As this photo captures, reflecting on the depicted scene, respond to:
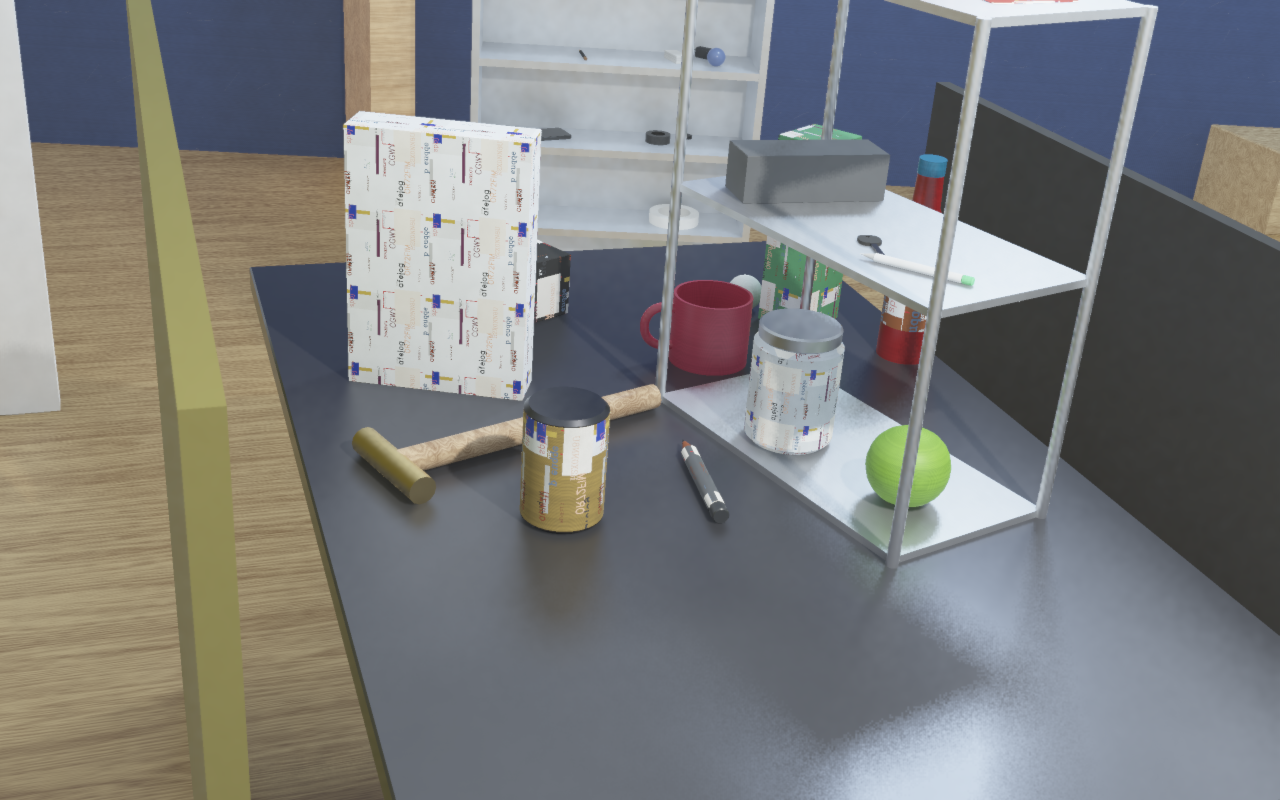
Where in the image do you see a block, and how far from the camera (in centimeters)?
(806, 171), 135.7 centimeters

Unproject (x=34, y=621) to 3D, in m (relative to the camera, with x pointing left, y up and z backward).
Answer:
(0.888, -0.325, -2.121)

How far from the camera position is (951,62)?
4275 millimetres

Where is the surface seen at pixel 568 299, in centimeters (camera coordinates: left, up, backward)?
(8.4, 11.8, -169.3)

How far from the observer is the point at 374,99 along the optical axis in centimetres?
377.8

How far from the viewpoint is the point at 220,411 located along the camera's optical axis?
0.609 m

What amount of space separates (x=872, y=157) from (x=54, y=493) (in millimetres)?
1671

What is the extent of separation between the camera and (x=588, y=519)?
1.249 m

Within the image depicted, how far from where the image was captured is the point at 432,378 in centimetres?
148.1

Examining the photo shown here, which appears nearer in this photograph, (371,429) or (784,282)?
(371,429)

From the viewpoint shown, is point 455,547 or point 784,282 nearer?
point 455,547

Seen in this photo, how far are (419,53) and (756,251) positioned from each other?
2504 mm

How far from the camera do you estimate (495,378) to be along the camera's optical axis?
1472 millimetres

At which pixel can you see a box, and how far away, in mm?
(441, 253), 1421 mm

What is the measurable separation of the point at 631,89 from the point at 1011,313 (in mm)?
1624

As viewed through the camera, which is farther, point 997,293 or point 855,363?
point 855,363

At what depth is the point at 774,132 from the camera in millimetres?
4338

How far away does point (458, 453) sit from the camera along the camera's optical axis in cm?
133.9

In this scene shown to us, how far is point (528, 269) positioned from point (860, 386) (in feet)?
1.297
